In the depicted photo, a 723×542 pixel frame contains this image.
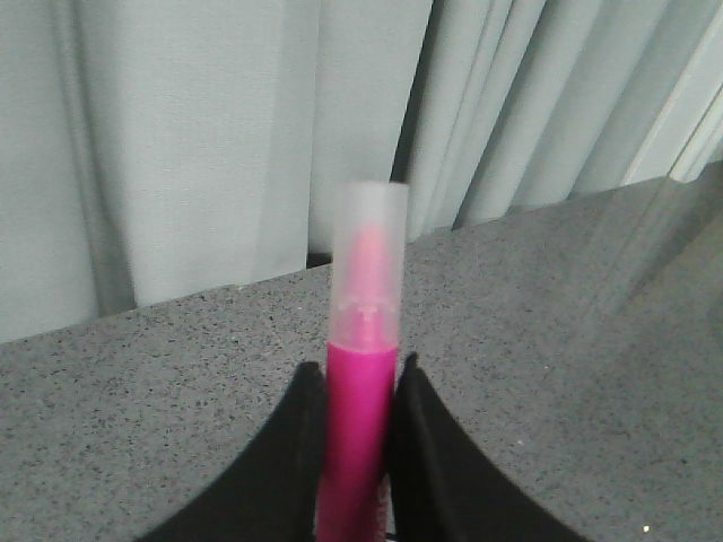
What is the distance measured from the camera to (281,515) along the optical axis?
64mm

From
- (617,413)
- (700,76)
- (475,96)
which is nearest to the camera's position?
(617,413)

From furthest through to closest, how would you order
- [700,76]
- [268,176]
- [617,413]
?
[700,76], [617,413], [268,176]

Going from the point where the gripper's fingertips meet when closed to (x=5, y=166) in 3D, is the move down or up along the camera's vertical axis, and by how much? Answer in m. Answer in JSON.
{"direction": "up", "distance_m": 0.070}

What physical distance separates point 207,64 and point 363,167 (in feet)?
0.552

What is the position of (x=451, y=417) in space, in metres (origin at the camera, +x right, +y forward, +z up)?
(0.015, 0.094, -0.028)

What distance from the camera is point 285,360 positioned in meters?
0.343

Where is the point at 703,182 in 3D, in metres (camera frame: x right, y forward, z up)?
(0.488, 0.806, 0.095)

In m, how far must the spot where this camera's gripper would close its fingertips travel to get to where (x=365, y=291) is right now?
0.030

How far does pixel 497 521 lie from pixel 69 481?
0.253m

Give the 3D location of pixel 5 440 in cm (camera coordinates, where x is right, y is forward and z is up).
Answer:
(-16.8, 26.4, -9.0)

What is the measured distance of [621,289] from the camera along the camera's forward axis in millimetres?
511

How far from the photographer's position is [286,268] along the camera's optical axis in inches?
15.37

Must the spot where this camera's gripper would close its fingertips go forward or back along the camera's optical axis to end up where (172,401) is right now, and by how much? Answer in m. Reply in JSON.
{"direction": "forward", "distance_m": 0.186}

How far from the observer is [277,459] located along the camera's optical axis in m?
0.077

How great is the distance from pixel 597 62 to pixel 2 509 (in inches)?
22.40

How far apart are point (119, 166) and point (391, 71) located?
190 mm

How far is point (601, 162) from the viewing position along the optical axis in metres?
0.668

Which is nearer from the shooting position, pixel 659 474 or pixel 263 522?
pixel 263 522

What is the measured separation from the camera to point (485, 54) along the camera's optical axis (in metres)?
0.418

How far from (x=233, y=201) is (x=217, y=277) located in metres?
0.057

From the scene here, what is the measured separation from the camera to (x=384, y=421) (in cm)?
10.2

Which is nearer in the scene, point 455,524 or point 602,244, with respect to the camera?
point 455,524

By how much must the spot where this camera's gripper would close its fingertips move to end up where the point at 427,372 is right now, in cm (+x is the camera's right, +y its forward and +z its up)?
(4.3, 25.0, -4.8)

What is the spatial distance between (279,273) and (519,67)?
0.268 metres

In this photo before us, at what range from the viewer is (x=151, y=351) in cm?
32.5
